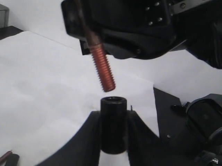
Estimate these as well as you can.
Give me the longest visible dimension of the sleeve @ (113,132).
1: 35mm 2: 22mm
1
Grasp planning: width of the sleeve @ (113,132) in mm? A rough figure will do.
15mm.
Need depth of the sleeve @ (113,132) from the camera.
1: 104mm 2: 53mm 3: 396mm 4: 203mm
1
